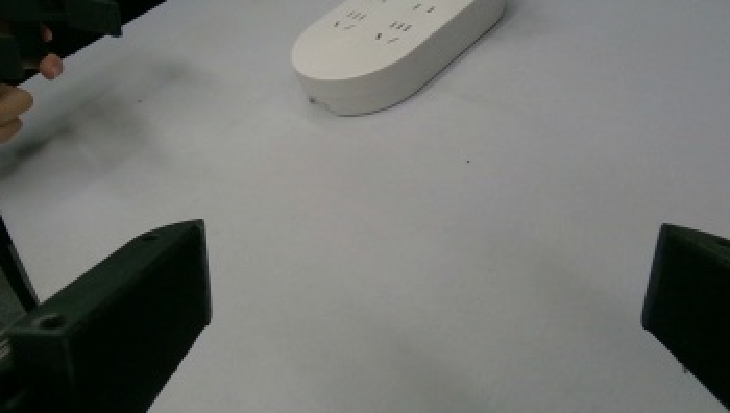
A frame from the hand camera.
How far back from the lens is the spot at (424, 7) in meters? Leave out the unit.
0.306
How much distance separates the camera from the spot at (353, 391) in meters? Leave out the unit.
0.186
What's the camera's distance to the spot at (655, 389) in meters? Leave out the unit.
0.155
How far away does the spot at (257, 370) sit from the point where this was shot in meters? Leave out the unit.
0.205
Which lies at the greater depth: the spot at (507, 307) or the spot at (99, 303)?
spot at (507, 307)
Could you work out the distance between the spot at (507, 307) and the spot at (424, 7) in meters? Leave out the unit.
0.214
